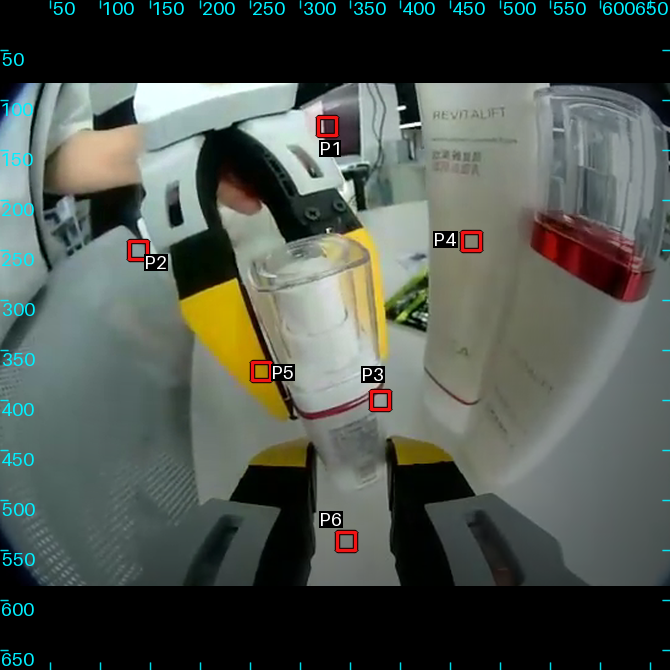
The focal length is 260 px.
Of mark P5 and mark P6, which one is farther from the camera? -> mark P6
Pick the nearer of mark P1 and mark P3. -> mark P3
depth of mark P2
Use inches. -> about 10.5 in
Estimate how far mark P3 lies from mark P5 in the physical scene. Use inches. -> about 1.6 in
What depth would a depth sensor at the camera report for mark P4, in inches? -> about 3.1 in
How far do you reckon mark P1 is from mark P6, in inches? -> about 34.5 in
